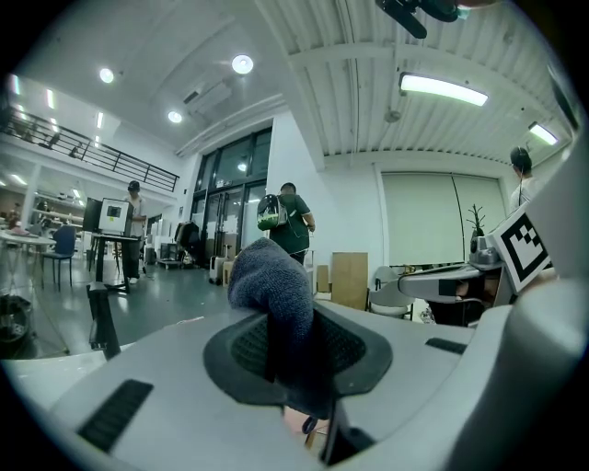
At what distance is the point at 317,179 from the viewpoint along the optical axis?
2805 millimetres

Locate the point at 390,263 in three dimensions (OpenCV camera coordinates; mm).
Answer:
(1806, 558, 2232)

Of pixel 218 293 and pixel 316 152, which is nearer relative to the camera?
pixel 218 293

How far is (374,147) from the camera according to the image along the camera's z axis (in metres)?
2.268

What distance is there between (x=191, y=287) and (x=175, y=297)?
590 millimetres

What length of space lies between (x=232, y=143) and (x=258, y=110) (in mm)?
1652

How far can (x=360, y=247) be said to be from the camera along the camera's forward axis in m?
2.356

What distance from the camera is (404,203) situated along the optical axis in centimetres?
227.4

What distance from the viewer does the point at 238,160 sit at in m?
4.251

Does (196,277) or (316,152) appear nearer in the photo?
(316,152)

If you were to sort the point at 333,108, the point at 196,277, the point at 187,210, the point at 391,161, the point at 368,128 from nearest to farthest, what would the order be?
the point at 333,108, the point at 368,128, the point at 391,161, the point at 196,277, the point at 187,210

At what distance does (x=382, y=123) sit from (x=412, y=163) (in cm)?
110.2

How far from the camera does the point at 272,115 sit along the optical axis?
3.578 metres

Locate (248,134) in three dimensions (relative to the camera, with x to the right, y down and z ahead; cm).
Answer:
(-152.3, -348.3, 422.8)

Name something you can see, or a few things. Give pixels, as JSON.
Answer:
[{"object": "cloth", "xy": [273, 281]}]

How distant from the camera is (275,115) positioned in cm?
358.1

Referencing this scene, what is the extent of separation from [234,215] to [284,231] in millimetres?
2816

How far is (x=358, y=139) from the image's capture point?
6.933ft
